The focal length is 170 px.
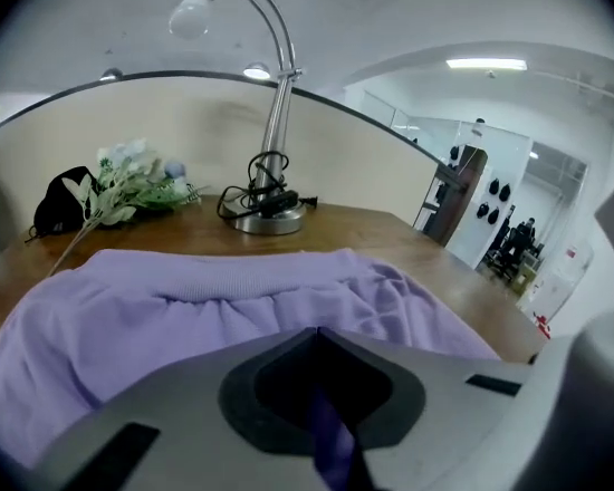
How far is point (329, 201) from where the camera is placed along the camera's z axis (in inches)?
18.58

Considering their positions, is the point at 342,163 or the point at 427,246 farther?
the point at 342,163

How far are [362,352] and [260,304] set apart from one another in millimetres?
87

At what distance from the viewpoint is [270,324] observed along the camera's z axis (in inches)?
4.81

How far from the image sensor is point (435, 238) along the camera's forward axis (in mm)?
1018

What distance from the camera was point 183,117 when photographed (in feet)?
0.81

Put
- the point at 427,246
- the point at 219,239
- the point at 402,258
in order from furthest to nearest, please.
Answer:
the point at 427,246 → the point at 402,258 → the point at 219,239

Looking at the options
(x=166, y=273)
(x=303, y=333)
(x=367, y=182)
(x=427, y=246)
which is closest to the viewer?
(x=303, y=333)

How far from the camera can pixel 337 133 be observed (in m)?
0.38

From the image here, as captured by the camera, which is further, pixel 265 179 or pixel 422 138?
pixel 422 138

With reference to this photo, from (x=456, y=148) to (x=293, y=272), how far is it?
147.47 inches

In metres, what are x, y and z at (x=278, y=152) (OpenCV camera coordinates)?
(-0.045, -0.145, 0.241)

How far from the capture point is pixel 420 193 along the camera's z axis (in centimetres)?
59.2

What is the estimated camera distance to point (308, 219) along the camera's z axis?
1.124ft

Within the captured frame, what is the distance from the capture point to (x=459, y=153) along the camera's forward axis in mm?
2091

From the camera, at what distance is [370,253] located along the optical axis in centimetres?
27.1

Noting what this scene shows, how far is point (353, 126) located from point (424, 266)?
378 mm

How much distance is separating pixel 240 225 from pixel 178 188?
0.12 metres

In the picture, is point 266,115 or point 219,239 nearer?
point 219,239

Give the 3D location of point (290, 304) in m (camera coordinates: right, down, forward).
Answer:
(-0.013, 0.048, 0.132)

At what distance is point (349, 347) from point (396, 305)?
9.8 centimetres

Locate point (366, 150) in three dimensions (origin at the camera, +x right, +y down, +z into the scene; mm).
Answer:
(167, -271, 424)

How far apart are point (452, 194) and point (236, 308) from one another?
127.1 centimetres
